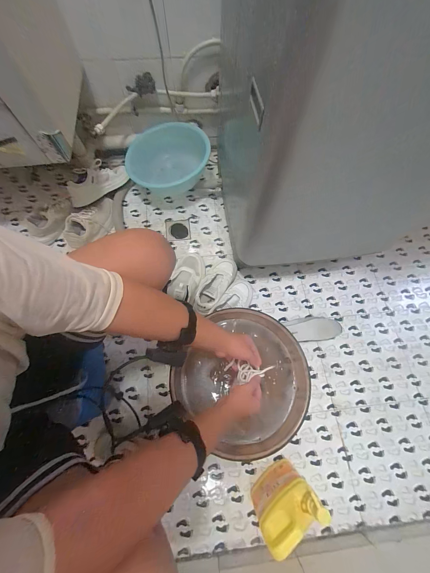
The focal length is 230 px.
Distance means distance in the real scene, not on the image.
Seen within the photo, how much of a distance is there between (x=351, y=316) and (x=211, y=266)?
1.855 feet

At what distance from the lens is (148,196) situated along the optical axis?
1.019 m

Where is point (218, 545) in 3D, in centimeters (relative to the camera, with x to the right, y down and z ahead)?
(0.9, 71.5, 62.3)

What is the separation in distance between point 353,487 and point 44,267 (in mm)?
955

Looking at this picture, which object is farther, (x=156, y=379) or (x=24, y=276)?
(x=156, y=379)

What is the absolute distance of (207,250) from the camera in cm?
93.4

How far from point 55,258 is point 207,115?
101.1 cm

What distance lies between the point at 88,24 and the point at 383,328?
1.465 meters

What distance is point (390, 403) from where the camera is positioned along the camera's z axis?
0.744 meters

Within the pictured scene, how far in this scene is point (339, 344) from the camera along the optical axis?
812 mm

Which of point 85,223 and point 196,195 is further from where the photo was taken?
point 196,195

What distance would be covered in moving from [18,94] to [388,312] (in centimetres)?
124.5

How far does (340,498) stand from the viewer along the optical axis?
0.661m

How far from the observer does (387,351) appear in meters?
0.800

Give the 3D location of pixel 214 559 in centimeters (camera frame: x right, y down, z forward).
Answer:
(0.0, 73.1, 60.6)

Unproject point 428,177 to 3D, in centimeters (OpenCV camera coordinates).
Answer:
(49.0, -25.1, 51.9)

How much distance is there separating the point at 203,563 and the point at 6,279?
85.4 centimetres

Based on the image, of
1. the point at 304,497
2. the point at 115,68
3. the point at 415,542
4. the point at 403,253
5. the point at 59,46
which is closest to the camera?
the point at 304,497

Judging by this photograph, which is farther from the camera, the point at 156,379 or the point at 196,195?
the point at 196,195

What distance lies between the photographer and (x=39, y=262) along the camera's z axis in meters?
0.241

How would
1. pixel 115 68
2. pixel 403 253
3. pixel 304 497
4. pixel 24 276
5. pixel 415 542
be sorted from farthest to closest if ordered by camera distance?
pixel 403 253 → pixel 115 68 → pixel 415 542 → pixel 304 497 → pixel 24 276

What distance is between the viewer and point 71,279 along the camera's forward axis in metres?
0.265

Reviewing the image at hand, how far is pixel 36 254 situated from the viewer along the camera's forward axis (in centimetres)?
24.4
